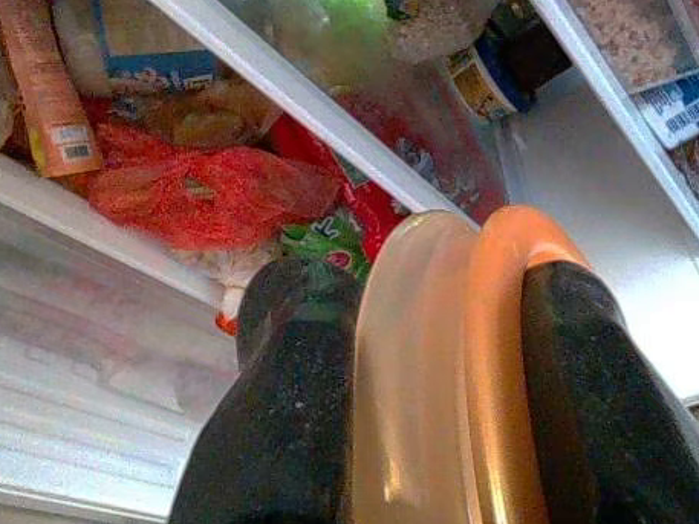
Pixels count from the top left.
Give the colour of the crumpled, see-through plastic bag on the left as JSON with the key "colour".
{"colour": "red"}
Which one's nearer, point (2, 3) or point (91, 249)?
point (2, 3)
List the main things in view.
Freezer or fridge shelves, plastic bags, food packages, tubs, gripper fingers
What's the distance from my viewpoint to point (409, 177)? Measure in millimeters.
437 millimetres
Find the distance between the orange container at (448, 431) and the camera. Measure in millimeters.
70 millimetres
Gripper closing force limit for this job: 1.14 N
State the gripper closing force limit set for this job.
The gripper closing force limit is 1.14 N.
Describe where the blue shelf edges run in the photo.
The shelf edges are white, not blue; they run diagonally.
